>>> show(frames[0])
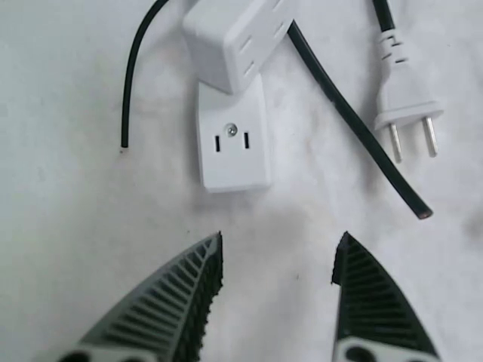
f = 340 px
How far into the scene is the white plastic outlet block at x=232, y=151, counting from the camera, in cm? ~13.6 centimetres
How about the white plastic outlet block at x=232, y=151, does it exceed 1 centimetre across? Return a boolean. true
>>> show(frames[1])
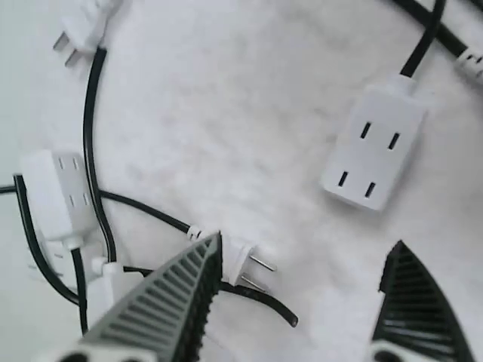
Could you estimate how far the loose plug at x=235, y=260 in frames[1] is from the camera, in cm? ~18.4 centimetres
